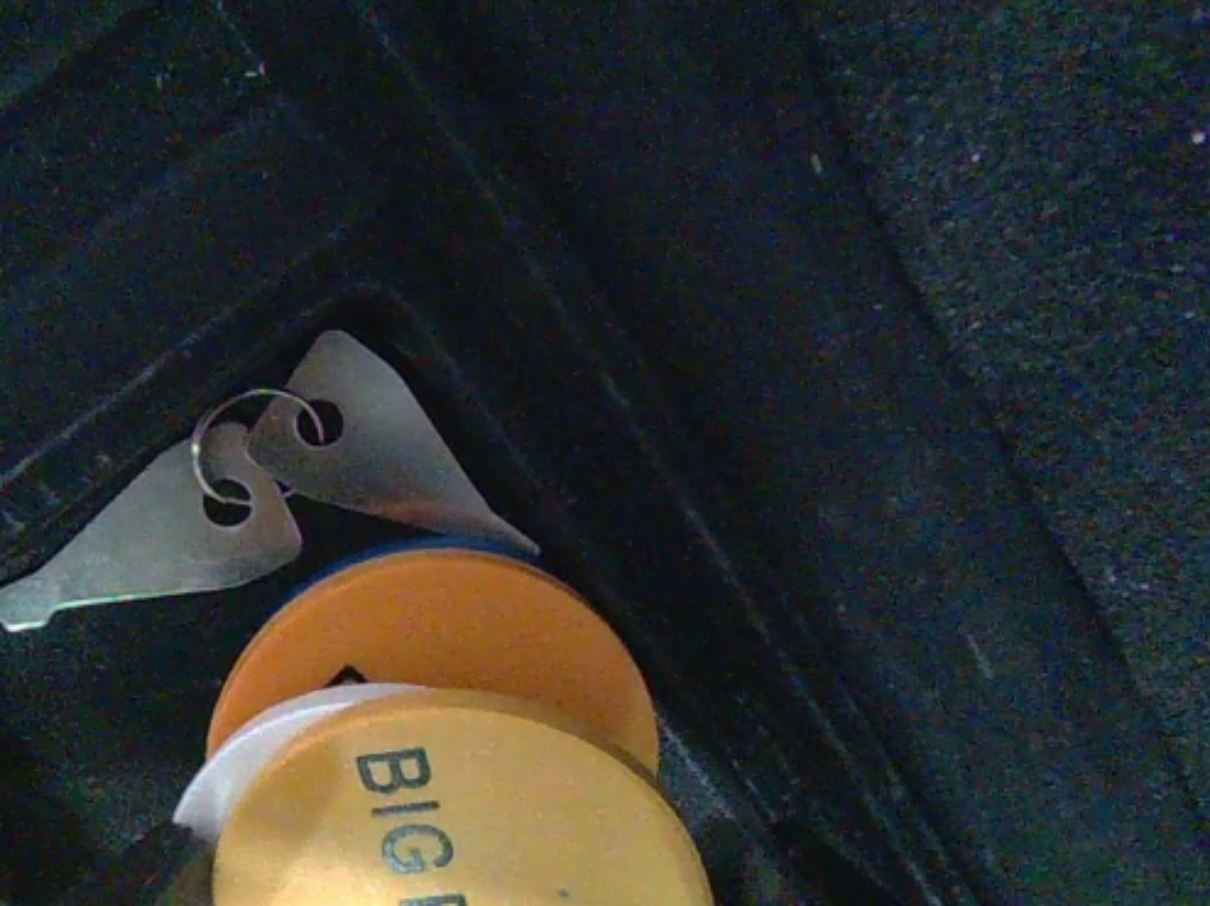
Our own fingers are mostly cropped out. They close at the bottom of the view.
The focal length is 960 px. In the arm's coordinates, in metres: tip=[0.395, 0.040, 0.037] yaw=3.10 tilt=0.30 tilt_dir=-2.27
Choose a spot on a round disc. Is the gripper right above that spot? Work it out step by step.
Round disc: pixel (461, 899)
Where the gripper would land: (477, 872)
Gap right in the picture ≈ -0.003 m
Gap up in the picture ≈ 0.002 m
Picture right, in the arm's axes = (cos(yaw), sin(yaw)) = (cos(3.10), sin(3.10)) = (-0.999, 0.042)
Picture up, in the arm's axes = (-sin(yaw), cos(yaw)) = (-0.042, -0.999)
Move = gap right × picture right + gap up × picture up = -0.003 × (-0.999, 0.042) + 0.002 × (-0.042, -0.999) = (0.003, -0.002) m
Goal = tip + move = (0.395, 0.040) + (0.003, -0.002) = (0.398, 0.038) m
Distance to move = √(0.003² + (-0.002)²) = 0.004 m
Lined up (within 0.02 m)? 0.004 < 0.02, so yes
